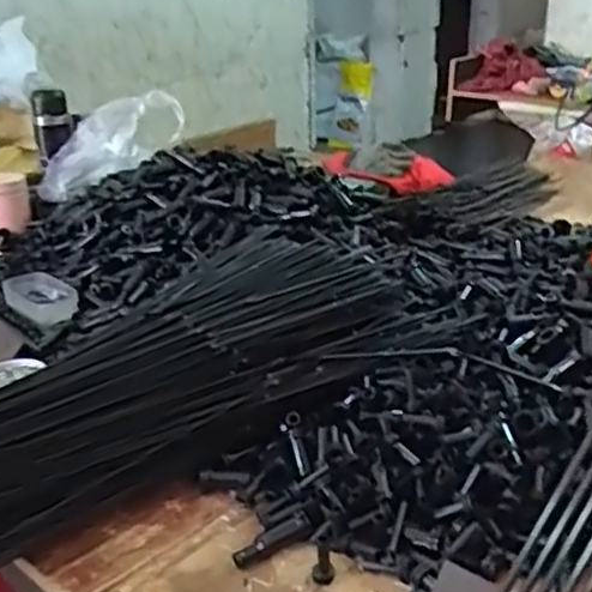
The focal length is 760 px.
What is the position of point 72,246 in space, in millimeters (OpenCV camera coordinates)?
(-331, -74, 1132)

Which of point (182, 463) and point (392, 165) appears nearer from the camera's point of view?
point (182, 463)

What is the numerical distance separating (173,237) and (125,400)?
1.320ft

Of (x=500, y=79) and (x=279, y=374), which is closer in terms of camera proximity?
(x=279, y=374)

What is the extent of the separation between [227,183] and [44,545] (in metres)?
0.614

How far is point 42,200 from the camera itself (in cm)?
135.8

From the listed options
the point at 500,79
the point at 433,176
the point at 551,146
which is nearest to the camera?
the point at 433,176

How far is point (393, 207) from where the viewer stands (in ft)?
3.963

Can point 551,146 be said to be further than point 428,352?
Yes

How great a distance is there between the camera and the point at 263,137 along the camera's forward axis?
1771mm

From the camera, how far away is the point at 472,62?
262.3cm

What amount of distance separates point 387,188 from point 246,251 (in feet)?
1.857

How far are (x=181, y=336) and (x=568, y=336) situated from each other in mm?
401

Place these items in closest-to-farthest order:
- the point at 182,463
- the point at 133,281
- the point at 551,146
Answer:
the point at 182,463 → the point at 133,281 → the point at 551,146

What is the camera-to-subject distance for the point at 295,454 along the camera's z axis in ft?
2.238

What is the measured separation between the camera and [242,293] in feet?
2.679

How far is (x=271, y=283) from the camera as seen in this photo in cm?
83.8

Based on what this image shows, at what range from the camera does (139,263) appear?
102.9cm

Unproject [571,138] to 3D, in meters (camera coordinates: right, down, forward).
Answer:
(0.835, -0.478, 2.265)

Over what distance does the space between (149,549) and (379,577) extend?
0.624 feet

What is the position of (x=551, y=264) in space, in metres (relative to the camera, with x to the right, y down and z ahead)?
(0.339, -0.042, 0.996)

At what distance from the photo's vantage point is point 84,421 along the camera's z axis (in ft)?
2.203

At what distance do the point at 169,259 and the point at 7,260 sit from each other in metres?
0.300
